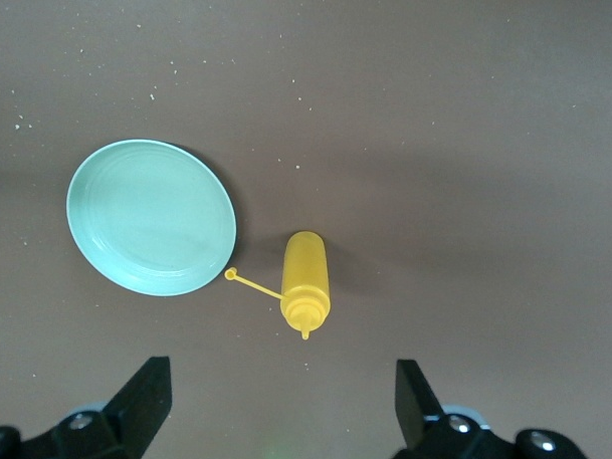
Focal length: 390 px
For the surface at (418,398) and the surface at (319,144), which is farther from the camera?
The surface at (319,144)
Less than 53 inches between the lens and the surface at (273,354)? True or false?
True
What is the true 3D distance from the surface at (483,276) to the surface at (159,444)? (Unit: inches)
Roughly 22.6 inches
How far back from the lens is the surface at (483,276)? (Unit: inches)
Roughly 20.2 inches
Camera-to-surface at (371,250) range? (Unit: inches)
Roughly 19.7 inches
Looking at this photo, would you say the surface at (219,94) is nearer to the camera than the surface at (159,444)? True or false?
True
